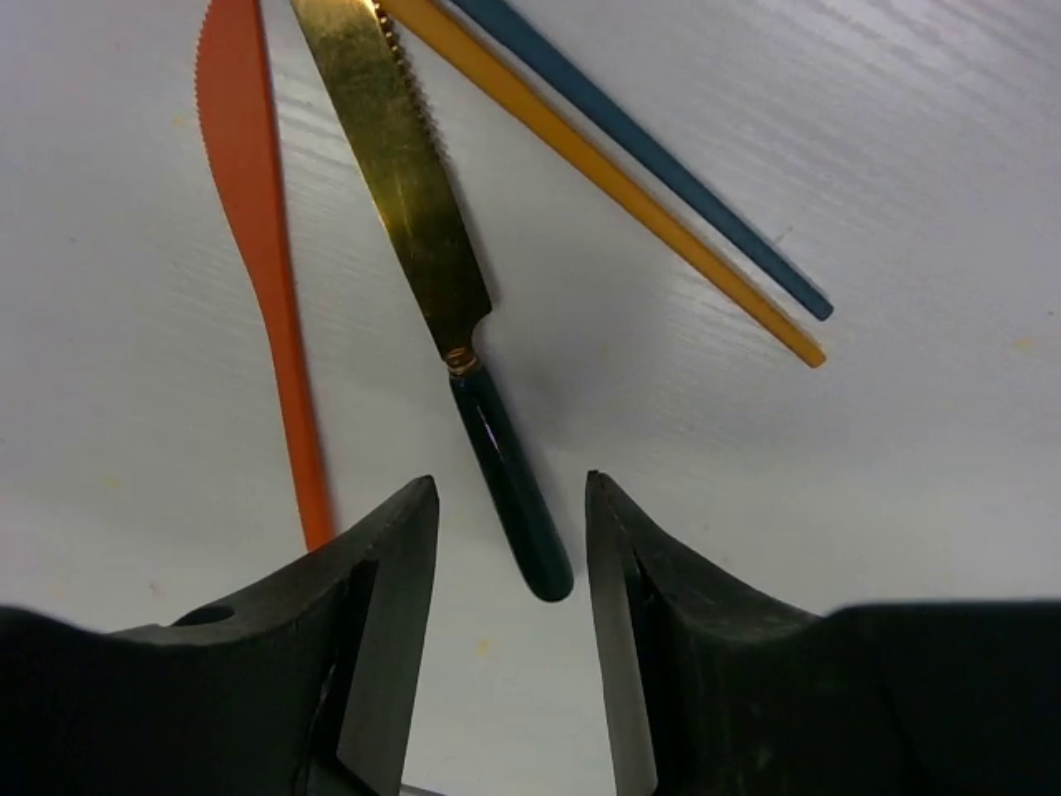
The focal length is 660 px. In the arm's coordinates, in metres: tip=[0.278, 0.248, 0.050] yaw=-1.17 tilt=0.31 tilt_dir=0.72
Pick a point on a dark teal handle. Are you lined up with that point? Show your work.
Dark teal handle: at (501, 438)
Spot straight below the gripper: (519, 442)
Gap right in the image ≈ -0.004 m
Gap up in the image ≈ 0.003 m
Image right, in the arm's axes = (cos(yaw), sin(yaw)) = (cos(-1.17), sin(-1.17)) = (0.390, -0.921)
Image up, in the arm's axes = (-sin(yaw), cos(yaw)) = (0.921, 0.390)
Move = gap right × image right + gap up × image up = -0.004 × (0.390, -0.921) + 0.003 × (0.921, 0.390) = (0.001, 0.005) m
New position = tip + move = (0.278, 0.248) + (0.001, 0.005) = (0.279, 0.253) m
Distance to move = √(0.001² + 0.005²) = 0.005 m
Lined up (within 0.02 m)? 0.005 < 0.02, so yes
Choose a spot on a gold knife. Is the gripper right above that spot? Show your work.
Gold knife: at (408, 199)
Spot straight below the gripper: (519, 442)
Gap right in the image ≈ -0.020 m
Gap up in the image ≈ 0.061 m
Image right, in the arm's axes = (cos(yaw), sin(yaw)) = (cos(-1.17), sin(-1.17)) = (0.390, -0.921)
Image up, in the arm's axes = (-sin(yaw), cos(yaw)) = (0.921, 0.390)
Move = gap right × image right + gap up × image up = -0.020 × (0.390, -0.921) + 0.061 × (0.921, 0.390) = (0.048, 0.042) m
New position = tip + move = (0.278, 0.248) + (0.048, 0.042) = (0.326, 0.290) m
Distance to move = √(0.048² + 0.042²) = 0.064 m
Lined up (within 0.02 m)? 0.064 ≥ 0.02, so no
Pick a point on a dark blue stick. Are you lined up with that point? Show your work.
Dark blue stick: at (663, 166)
Spot straight below the gripper: (519, 442)
Gap right in the image ≈ 0.029 m
Gap up in the image ≈ 0.067 m
Image right, in the arm's axes = (cos(yaw), sin(yaw)) = (cos(-1.17), sin(-1.17)) = (0.390, -0.921)
Image up, in the arm's axes = (-sin(yaw), cos(yaw)) = (0.921, 0.390)
Move = gap right × image right + gap up × image up = 0.029 × (0.390, -0.921) + 0.067 × (0.921, 0.390) = (0.073, -0.001) m
New position = tip + move = (0.278, 0.248) + (0.073, -0.001) = (0.351, 0.247) m
Distance to move = √(0.073² + (-0.001)²) = 0.073 m
Lined up (within 0.02 m)? 0.073 ≥ 0.02, so no
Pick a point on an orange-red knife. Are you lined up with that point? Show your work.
Orange-red knife: at (267, 267)
Spot straight below the gripper: (519, 442)
Gap right in the image ≈ -0.055 m
Gap up in the image ≈ 0.044 m
Image right, in the arm's axes = (cos(yaw), sin(yaw)) = (cos(-1.17), sin(-1.17)) = (0.390, -0.921)
Image up, in the arm's axes = (-sin(yaw), cos(yaw)) = (0.921, 0.390)
Move = gap right × image right + gap up × image up = -0.055 × (0.390, -0.921) + 0.044 × (0.921, 0.390) = (0.019, 0.068) m
New position = tip + move = (0.278, 0.248) + (0.019, 0.068) = (0.297, 0.316) m
Distance to move = √(0.019² + 0.068²) = 0.071 m
Lined up (within 0.02 m)? 0.071 ≥ 0.02, so no
